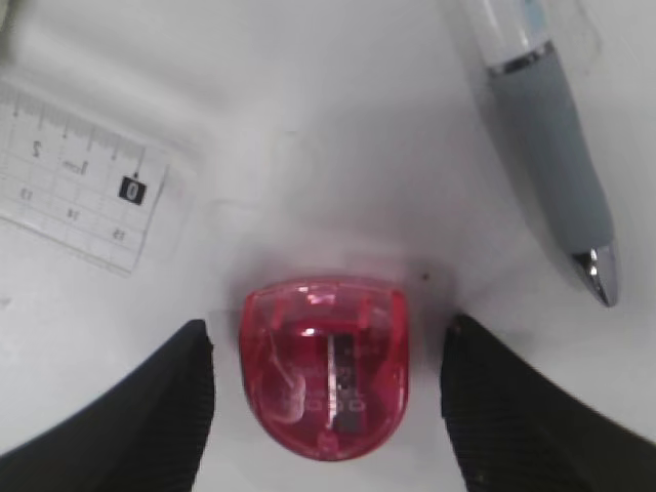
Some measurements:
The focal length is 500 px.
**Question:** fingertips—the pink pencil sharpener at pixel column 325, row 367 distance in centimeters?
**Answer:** Roughly 1.3 cm.

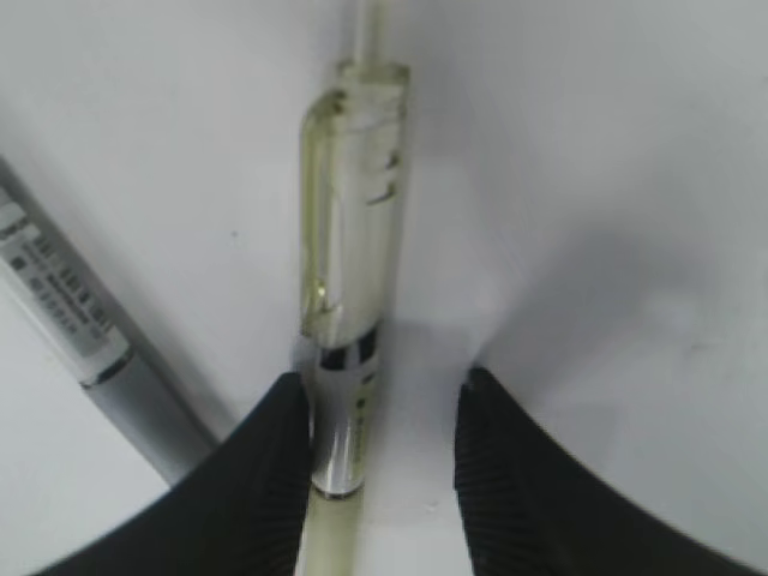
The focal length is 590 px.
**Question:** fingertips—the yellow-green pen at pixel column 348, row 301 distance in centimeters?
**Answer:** Roughly 3.2 cm.

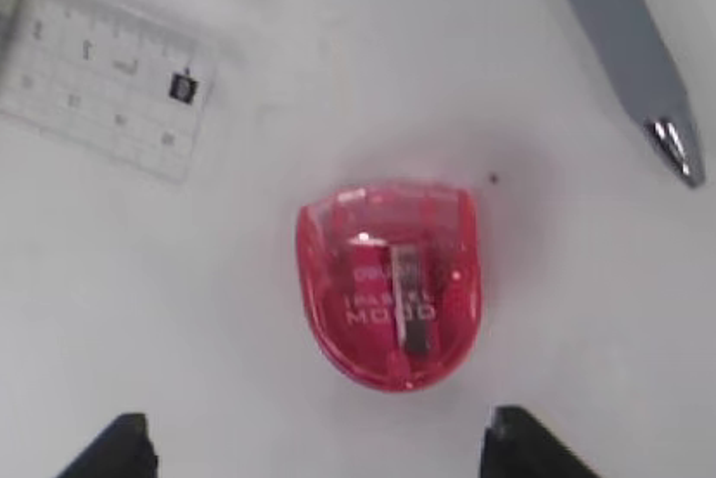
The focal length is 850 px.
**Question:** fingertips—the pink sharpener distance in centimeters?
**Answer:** Roughly 5.5 cm.

